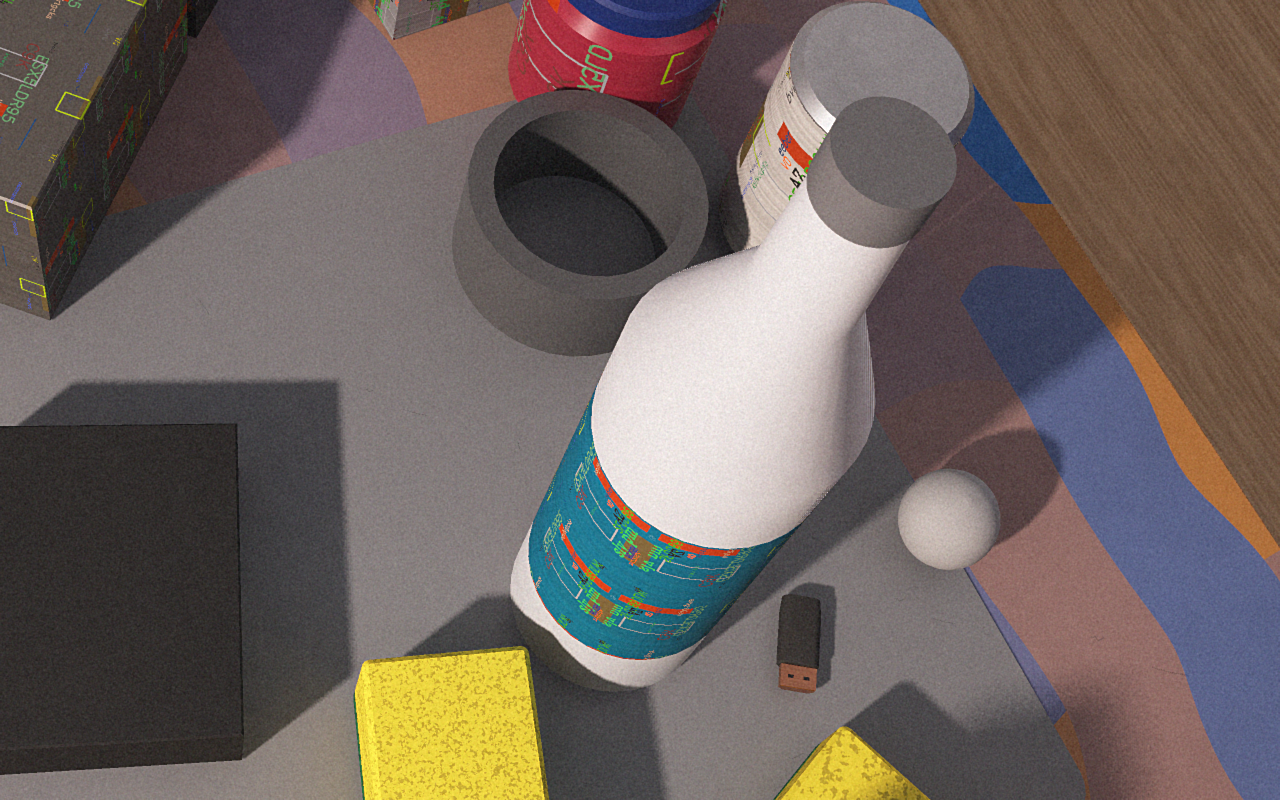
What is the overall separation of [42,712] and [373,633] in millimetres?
120

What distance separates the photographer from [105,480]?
1.910 ft

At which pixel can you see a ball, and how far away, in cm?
(949, 519), 64.8 cm

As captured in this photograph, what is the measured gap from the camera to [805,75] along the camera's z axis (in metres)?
0.632

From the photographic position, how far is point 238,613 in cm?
57.3

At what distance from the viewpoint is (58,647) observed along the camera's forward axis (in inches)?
21.82

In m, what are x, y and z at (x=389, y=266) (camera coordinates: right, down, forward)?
(-0.101, -0.054, 0.682)

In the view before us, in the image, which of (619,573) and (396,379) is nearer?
(619,573)

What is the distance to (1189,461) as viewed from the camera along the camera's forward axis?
2.399 ft

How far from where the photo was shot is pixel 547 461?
0.661 meters

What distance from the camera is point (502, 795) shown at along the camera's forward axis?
0.561 meters

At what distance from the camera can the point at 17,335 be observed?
633 millimetres

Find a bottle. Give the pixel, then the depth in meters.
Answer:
(725, 414), 0.446 meters

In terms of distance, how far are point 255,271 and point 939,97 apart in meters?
0.273

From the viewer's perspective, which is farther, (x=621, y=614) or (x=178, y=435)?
(x=178, y=435)

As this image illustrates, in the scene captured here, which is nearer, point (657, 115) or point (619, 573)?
point (619, 573)

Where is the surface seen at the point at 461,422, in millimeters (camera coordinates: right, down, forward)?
(-69, 9, 659)

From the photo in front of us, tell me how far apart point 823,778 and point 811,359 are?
8.79 inches

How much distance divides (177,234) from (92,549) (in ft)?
0.492
